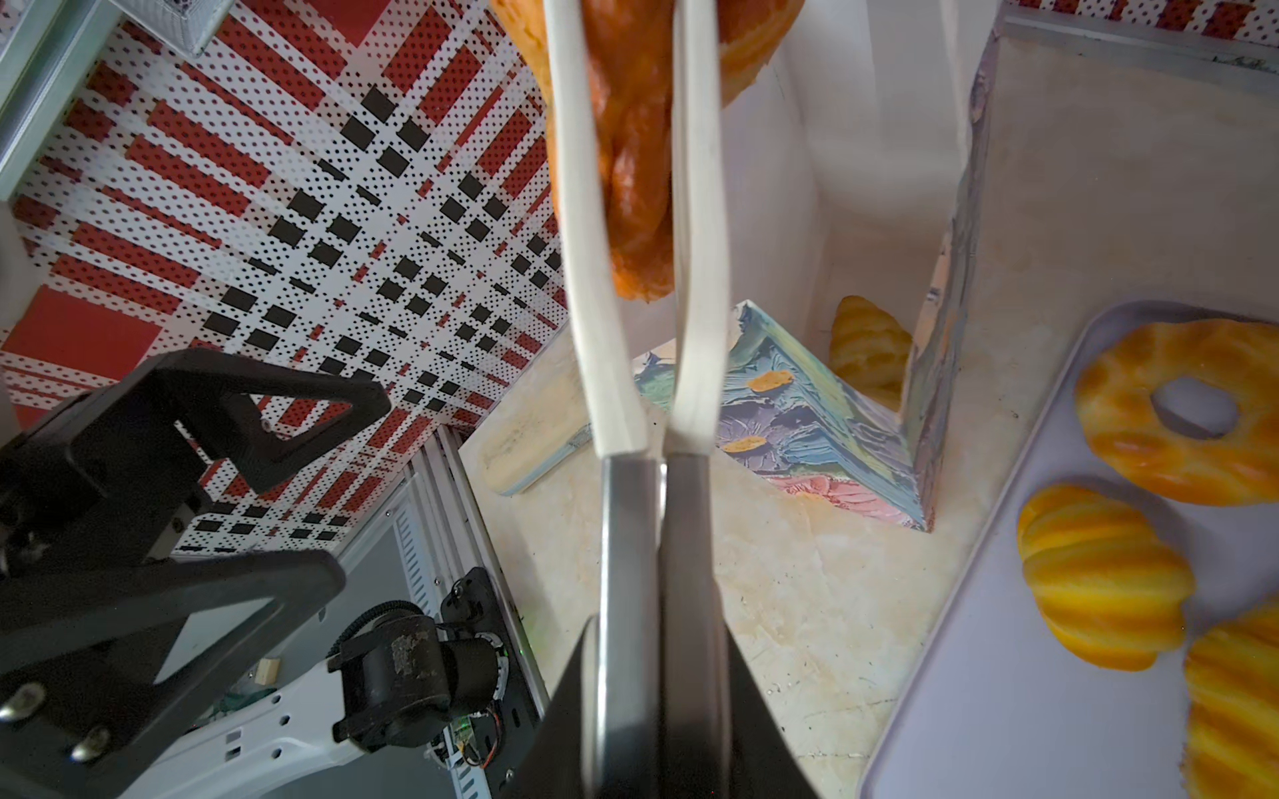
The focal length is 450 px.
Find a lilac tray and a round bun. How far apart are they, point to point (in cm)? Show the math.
Lilac tray: at (1010, 722), depth ≈ 26.8 cm
Round bun: at (1170, 473), depth ≈ 25.1 cm
Offset across the image ≈ 16.3 cm
Depth offset = 26.8 - 25.1 = 1.7 cm
Straight-line distance = sqrt(offset across the image^2 + depth offset^2) = sqrt(16.3^2 + 1.7^2) = 16.4 cm
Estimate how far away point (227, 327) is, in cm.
44.0
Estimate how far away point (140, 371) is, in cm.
17.9
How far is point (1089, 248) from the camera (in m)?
0.32
